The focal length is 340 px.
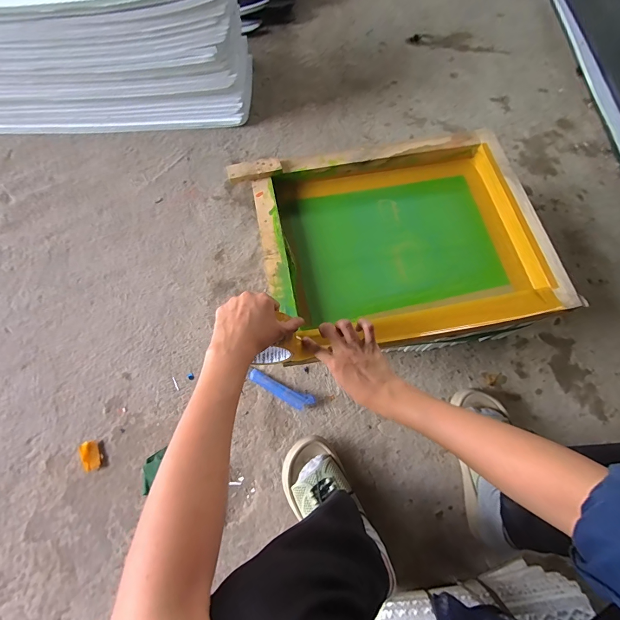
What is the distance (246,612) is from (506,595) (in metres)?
0.48

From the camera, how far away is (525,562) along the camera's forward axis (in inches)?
21.48

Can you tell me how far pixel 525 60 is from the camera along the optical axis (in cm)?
96.0

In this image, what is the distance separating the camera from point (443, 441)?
357mm

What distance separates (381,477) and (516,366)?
1.115ft

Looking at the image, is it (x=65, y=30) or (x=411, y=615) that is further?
(x=65, y=30)

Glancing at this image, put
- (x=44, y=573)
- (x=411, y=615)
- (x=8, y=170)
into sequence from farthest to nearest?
(x=8, y=170) > (x=44, y=573) > (x=411, y=615)

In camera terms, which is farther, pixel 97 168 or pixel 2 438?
pixel 97 168

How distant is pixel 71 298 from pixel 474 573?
89.8 centimetres

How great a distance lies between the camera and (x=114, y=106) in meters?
0.80

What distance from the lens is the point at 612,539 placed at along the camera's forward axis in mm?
230

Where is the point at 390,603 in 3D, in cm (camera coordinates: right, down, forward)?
(11.6, 42.2, 49.1)

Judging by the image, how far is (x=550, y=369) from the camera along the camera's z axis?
0.67 metres

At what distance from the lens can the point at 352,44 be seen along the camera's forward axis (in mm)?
1020

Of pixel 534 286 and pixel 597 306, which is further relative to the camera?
pixel 597 306

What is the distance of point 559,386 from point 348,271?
471mm

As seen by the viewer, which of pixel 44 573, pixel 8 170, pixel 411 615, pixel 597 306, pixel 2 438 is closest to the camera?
pixel 411 615

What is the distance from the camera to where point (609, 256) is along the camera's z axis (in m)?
0.76

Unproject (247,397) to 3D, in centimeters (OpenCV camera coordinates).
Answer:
(-11.9, 16.4, 64.5)

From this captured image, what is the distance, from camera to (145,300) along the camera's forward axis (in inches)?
27.79

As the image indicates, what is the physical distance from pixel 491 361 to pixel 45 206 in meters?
1.04

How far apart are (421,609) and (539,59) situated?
1320mm

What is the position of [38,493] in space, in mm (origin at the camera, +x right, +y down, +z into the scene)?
(-468, 317, 590)
